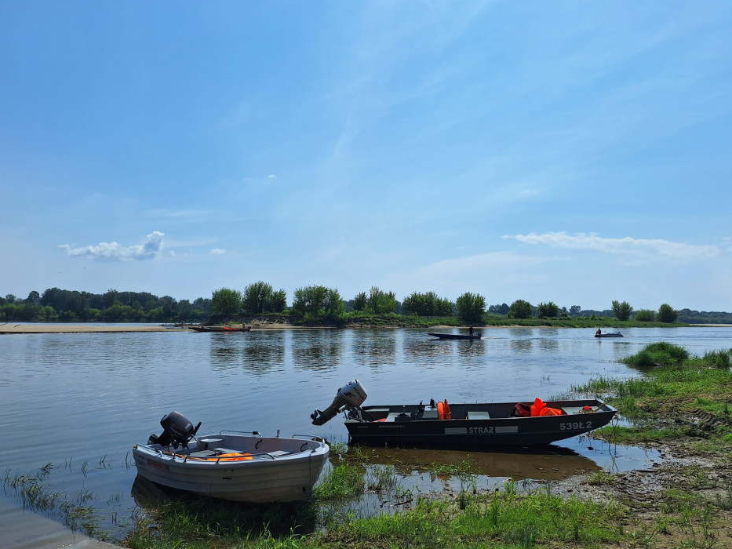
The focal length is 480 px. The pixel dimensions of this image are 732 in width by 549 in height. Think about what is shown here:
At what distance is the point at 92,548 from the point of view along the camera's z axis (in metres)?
8.25

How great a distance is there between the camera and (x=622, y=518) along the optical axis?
844cm

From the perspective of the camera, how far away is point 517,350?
5342 cm

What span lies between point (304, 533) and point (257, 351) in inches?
1670

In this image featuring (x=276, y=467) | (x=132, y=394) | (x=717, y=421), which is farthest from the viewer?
(x=132, y=394)

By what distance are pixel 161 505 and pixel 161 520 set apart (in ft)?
2.62

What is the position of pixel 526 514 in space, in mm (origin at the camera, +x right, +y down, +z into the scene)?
(2856, 4284, 8551)

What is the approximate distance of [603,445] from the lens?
14.9m

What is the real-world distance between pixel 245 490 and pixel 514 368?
30.6 metres

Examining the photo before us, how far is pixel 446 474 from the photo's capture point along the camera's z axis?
497 inches

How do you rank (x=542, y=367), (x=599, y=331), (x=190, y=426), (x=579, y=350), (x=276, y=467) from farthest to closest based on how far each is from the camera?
1. (x=599, y=331)
2. (x=579, y=350)
3. (x=542, y=367)
4. (x=190, y=426)
5. (x=276, y=467)

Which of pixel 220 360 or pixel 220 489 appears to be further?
pixel 220 360

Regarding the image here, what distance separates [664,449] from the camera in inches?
535

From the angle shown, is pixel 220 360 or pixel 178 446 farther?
pixel 220 360

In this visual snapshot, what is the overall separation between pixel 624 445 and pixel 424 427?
6.01m

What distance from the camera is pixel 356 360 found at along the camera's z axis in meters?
42.0

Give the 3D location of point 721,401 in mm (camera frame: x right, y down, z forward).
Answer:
(13038, 4704, 17425)

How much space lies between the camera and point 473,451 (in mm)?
14939

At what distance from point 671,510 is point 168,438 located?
1100 centimetres

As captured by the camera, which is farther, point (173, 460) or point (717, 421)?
point (717, 421)

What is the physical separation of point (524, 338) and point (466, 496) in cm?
7260

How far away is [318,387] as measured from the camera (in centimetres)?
2734

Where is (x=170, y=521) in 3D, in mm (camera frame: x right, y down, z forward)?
(-3736, 4742, 9358)
